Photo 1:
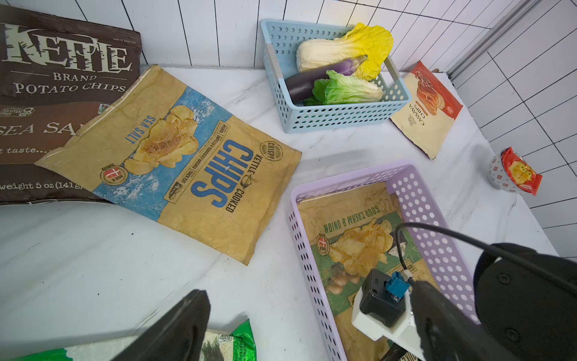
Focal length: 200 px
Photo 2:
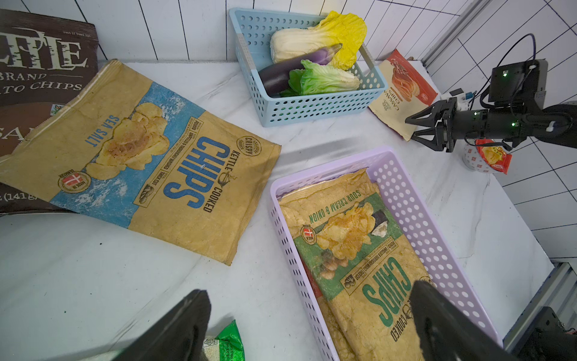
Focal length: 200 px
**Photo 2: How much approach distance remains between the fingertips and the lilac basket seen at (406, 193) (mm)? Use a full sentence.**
The gripper's remaining advance to be level with the lilac basket seen at (406, 193) is 257 millimetres.

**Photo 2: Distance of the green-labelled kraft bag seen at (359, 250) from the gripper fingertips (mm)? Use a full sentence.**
The distance from the fingertips to the green-labelled kraft bag seen at (359, 250) is 262 millimetres.

